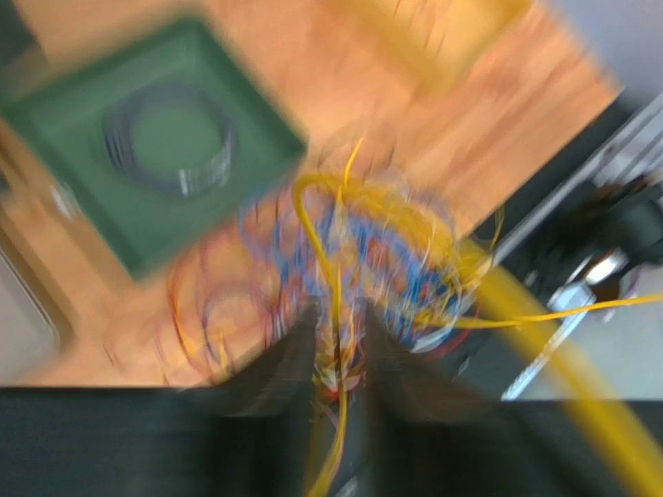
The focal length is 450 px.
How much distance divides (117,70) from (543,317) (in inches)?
20.52

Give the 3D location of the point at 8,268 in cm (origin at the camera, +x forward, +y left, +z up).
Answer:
(39.0, 27.8, -1.7)

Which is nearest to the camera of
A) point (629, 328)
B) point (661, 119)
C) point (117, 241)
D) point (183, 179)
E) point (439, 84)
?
point (117, 241)

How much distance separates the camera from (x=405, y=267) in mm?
477

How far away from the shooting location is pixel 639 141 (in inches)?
24.77

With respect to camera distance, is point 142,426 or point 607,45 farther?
point 607,45

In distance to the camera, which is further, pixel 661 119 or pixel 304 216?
pixel 661 119

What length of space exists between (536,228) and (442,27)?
0.936 feet

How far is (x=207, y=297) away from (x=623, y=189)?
422mm

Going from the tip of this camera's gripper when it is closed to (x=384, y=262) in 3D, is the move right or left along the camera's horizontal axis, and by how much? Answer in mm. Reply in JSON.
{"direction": "right", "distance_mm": 53}

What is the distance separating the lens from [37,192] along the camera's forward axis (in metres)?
0.41

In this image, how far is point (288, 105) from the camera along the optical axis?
1.629 feet

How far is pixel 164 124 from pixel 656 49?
67.1 cm

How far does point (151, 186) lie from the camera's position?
432 millimetres

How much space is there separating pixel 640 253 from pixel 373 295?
268mm

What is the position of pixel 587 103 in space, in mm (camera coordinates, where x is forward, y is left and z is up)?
(619, -360, 204)

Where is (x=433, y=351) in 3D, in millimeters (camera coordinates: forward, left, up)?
(472, -108, -109)

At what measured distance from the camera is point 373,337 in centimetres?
10.4

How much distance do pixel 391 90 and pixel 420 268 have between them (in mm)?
220

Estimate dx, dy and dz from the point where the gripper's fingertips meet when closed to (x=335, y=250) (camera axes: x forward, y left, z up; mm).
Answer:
(317, -1, 19)

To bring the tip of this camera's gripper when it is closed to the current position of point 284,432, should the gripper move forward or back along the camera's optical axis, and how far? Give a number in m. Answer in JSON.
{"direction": "back", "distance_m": 0.097}

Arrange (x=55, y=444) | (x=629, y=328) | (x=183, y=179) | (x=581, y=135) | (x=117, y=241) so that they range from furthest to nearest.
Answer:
(x=581, y=135)
(x=629, y=328)
(x=183, y=179)
(x=117, y=241)
(x=55, y=444)

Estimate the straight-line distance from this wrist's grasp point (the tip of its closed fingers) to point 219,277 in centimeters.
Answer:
30.8

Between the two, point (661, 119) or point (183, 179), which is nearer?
point (183, 179)

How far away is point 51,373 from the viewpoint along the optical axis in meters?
0.38

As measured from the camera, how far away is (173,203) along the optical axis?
43.9cm

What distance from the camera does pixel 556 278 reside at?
0.53m
